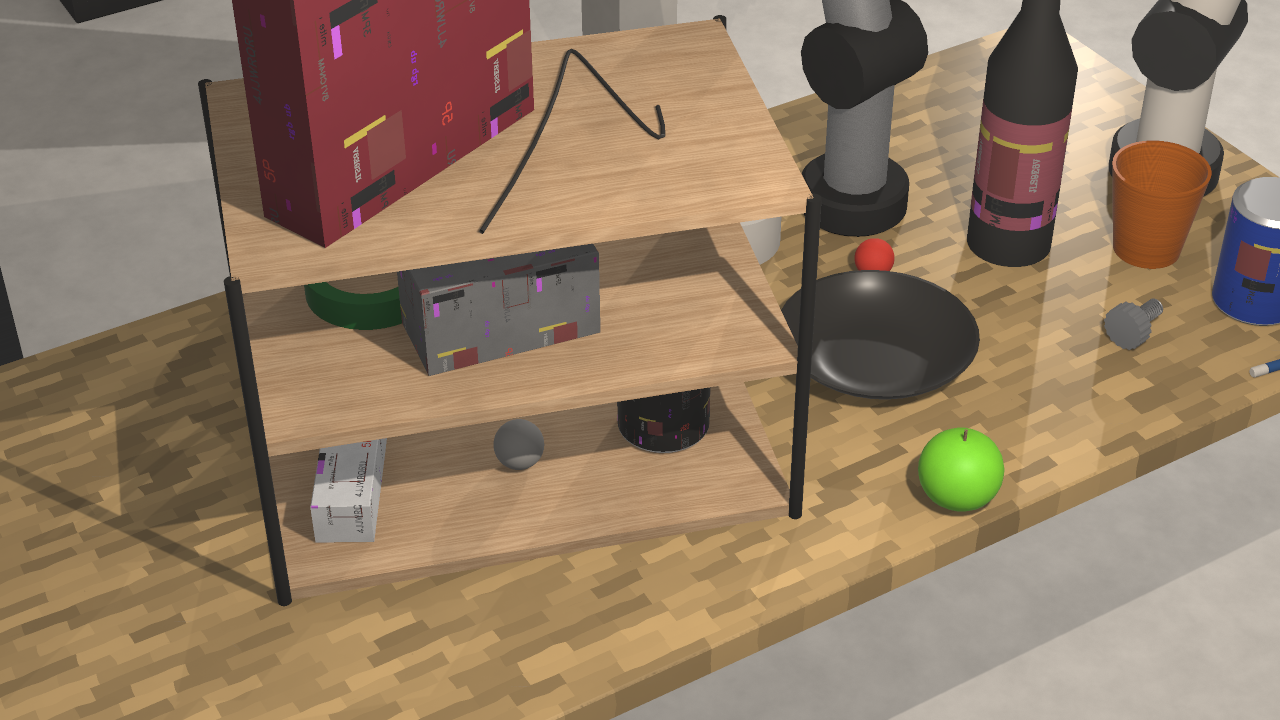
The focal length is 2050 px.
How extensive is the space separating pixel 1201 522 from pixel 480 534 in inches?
48.17

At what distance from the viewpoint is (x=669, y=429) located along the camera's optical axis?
160.7 cm

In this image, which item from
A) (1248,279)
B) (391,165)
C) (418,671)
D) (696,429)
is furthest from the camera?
(1248,279)

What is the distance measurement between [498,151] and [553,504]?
0.295m

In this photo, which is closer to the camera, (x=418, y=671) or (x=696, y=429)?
(x=418, y=671)

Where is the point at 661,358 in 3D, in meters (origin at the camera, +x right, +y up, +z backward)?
(0.016, 0.001, -1.494)

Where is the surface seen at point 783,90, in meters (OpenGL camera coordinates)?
(0.227, 0.426, -3.238)

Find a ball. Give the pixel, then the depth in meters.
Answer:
(518, 444), 1.587 meters

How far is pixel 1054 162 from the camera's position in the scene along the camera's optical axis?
177.2cm

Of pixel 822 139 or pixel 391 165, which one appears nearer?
pixel 391 165

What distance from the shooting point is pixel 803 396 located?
1.506 m

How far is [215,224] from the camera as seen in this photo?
2967 mm

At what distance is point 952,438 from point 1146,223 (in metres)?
0.353

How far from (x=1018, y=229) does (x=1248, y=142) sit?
1454 mm

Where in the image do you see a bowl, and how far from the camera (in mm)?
[886,334], 1754 mm

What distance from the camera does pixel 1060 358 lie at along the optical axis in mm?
1735

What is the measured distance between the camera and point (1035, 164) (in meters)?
1.764

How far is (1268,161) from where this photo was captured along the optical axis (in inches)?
121.19

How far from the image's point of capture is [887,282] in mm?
1778
